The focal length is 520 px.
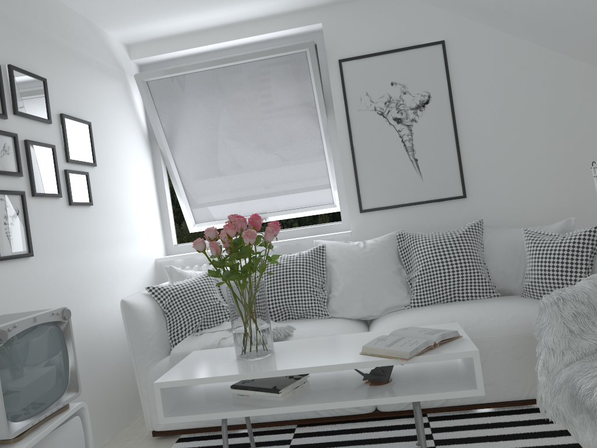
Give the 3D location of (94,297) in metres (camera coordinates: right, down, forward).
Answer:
(-1.14, 0.41, 2.88)

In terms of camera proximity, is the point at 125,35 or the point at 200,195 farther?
the point at 200,195

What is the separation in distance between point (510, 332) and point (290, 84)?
2200 mm

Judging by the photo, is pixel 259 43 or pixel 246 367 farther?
pixel 259 43

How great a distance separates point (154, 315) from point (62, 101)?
128cm

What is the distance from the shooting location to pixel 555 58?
3394mm

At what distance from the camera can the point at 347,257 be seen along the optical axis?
10.4ft

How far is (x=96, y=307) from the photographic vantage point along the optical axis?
114 inches

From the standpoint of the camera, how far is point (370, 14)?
3.55 metres

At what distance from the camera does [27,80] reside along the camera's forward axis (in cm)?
255

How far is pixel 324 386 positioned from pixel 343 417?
63 centimetres

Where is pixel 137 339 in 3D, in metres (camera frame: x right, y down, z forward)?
(-0.86, 0.61, 2.76)

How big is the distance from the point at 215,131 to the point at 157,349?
5.70 ft

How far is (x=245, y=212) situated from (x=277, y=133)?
74 centimetres

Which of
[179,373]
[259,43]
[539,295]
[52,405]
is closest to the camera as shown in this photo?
[52,405]

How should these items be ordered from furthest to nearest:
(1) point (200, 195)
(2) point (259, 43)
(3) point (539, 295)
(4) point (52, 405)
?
(1) point (200, 195) > (2) point (259, 43) > (3) point (539, 295) > (4) point (52, 405)

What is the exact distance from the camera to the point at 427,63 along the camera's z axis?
11.5 feet

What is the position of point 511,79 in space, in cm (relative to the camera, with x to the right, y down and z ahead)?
(142, -96, 344)

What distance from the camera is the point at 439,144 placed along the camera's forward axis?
350cm

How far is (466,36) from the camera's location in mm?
3469

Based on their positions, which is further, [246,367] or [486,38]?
[486,38]

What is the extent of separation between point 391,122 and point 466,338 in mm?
1934

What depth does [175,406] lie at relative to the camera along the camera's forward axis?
2.08 metres
